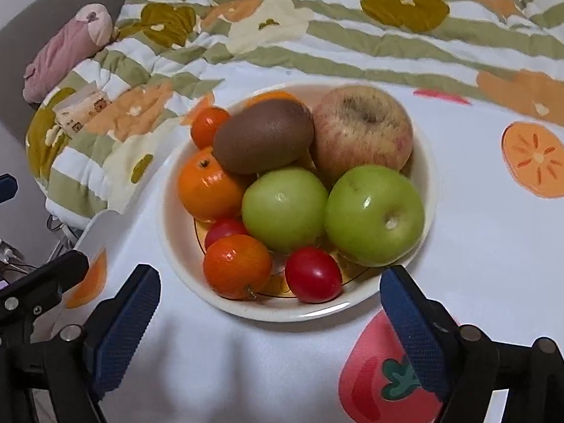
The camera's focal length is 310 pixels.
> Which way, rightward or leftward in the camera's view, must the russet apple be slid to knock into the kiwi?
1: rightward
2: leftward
2
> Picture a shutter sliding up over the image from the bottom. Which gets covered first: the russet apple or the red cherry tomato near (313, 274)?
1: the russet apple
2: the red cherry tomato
2
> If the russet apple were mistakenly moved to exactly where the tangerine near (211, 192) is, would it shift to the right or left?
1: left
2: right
1
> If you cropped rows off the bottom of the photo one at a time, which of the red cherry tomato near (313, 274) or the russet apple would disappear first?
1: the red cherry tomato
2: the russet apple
1
